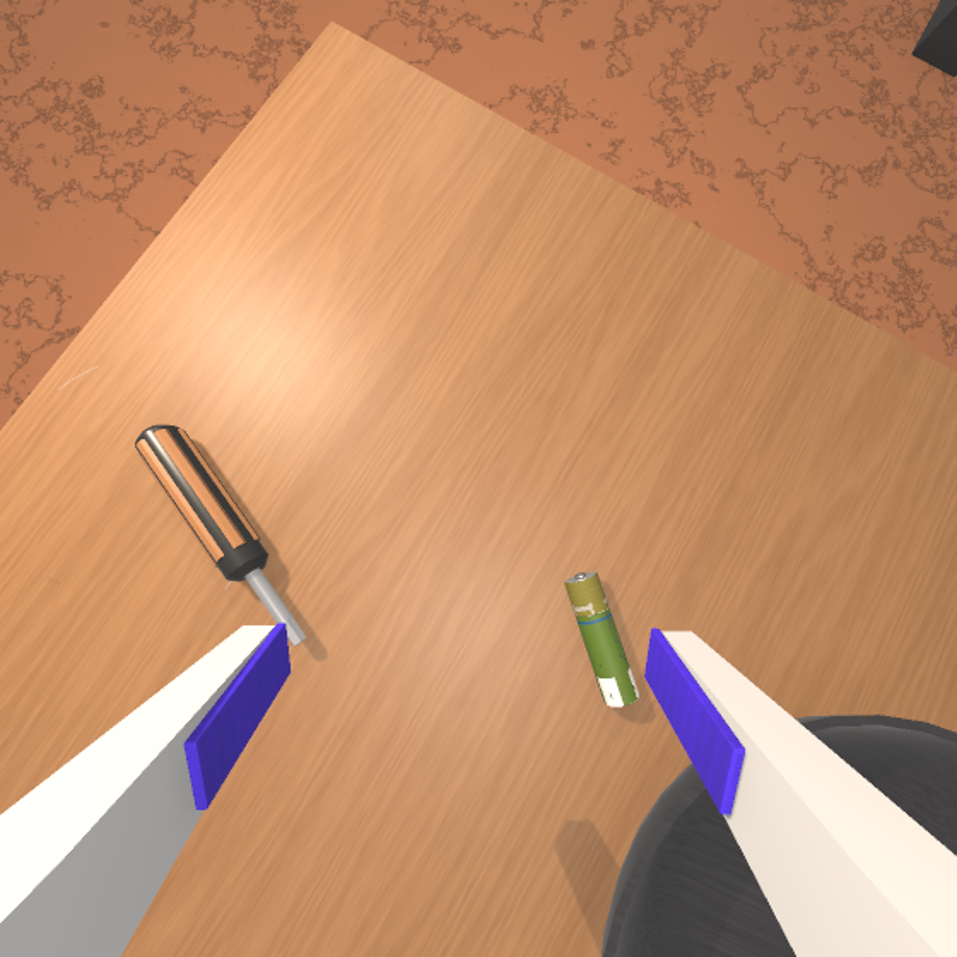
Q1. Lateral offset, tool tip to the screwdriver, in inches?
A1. left 4.0

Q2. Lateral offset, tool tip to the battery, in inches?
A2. right 2.0

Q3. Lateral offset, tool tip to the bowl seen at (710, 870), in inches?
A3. right 3.7

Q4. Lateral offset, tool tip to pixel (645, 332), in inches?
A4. right 3.2

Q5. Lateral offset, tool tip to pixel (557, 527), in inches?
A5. right 1.5

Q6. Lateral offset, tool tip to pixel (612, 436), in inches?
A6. right 2.5

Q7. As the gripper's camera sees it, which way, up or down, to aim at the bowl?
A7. down

